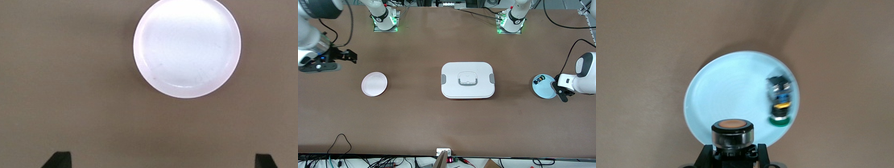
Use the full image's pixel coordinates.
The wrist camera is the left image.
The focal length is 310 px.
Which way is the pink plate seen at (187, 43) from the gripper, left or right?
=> I'm going with right.
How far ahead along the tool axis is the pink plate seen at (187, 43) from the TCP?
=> 38.7 centimeters from the fingertips.
